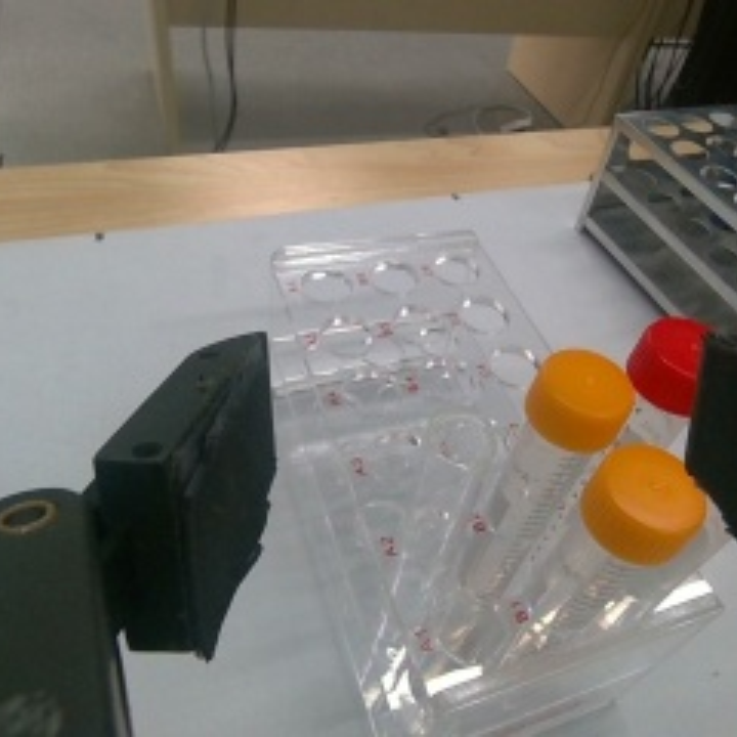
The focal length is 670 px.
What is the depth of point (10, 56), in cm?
189.7
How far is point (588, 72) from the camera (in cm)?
184.9
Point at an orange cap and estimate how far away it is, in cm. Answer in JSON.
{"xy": [643, 499], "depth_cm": 12.0}
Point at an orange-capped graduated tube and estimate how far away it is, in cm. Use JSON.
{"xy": [624, 557], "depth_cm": 12.3}
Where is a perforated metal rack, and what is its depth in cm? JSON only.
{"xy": [729, 213], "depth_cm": 29.8}
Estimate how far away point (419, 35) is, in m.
2.388
